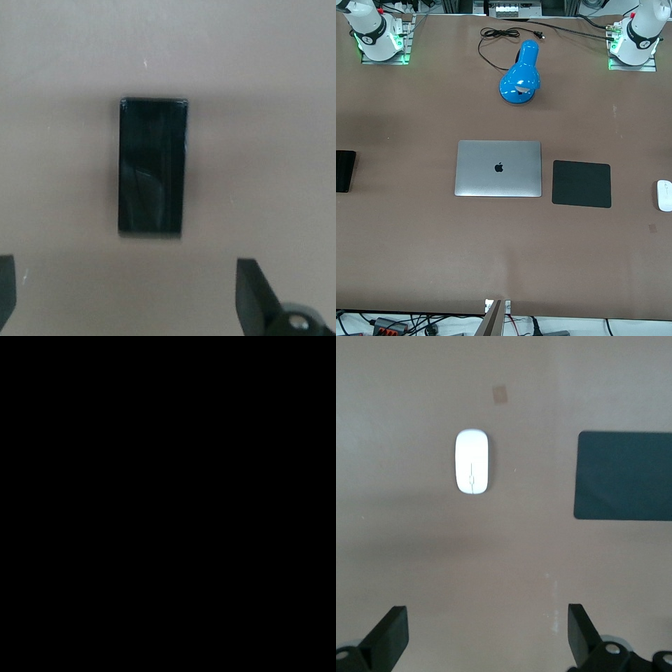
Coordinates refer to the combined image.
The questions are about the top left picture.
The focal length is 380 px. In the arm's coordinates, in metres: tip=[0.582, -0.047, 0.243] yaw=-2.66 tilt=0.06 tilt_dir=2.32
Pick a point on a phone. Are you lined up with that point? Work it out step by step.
Phone: pixel (151, 166)
Spot straight below the gripper: (137, 147)
Offset right in the image ≈ 0.015 m
Offset up in the image ≈ -0.020 m
Image right, in the arm's axes = (cos(yaw), sin(yaw)) = (cos(-2.66), sin(-2.66)) = (-0.886, -0.463)
Image up, in the arm's axes = (-sin(yaw), cos(yaw)) = (0.463, -0.886)
Move = offset right * image right + offset up * image up = 0.015 * (-0.886, -0.463) + (-0.020) * (0.463, -0.886) = (-0.023, 0.011) m
Target = tip + move = (0.582, -0.047) + (-0.023, 0.011) = (0.559, -0.036) m
Length of the move = sqrt((-0.023)^2 + 0.011^2) = 0.025 m
Lined up (within 0.02 m)? 0.025 >= 0.02, so no
